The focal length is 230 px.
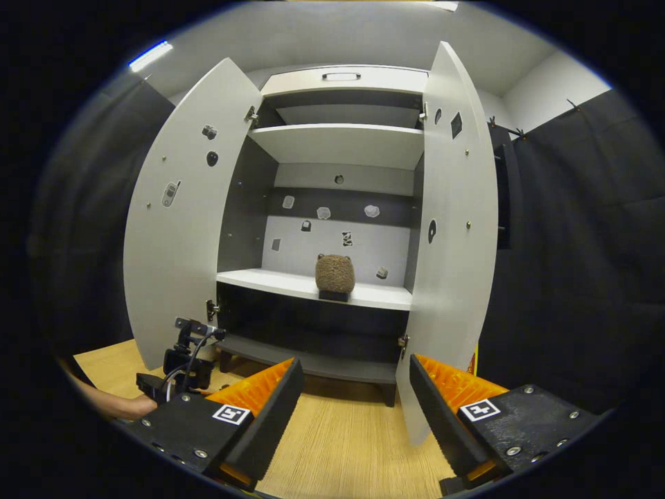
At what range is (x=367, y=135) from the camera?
1.594 feet

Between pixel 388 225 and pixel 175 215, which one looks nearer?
pixel 175 215

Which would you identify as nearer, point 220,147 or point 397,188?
point 220,147

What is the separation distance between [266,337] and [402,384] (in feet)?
1.248

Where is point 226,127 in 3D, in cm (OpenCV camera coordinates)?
(-25.2, -31.4, 39.2)

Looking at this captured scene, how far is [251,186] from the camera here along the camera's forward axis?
614 millimetres

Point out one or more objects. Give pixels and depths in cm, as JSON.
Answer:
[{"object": "shoe cabinet", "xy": [338, 145], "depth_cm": 57.4}]

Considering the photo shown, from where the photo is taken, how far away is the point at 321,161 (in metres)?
0.732

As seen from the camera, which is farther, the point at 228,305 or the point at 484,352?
the point at 484,352

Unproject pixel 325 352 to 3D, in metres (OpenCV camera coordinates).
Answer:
(-0.023, 0.289, 0.495)

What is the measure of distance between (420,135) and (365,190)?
12.84 inches

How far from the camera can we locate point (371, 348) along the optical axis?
1.738 ft

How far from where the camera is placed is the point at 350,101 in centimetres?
50.3

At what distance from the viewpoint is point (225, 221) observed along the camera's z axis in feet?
1.681

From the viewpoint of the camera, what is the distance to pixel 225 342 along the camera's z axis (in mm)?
463

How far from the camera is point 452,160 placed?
0.243 m

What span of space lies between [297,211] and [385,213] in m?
0.310

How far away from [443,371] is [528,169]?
1.167m
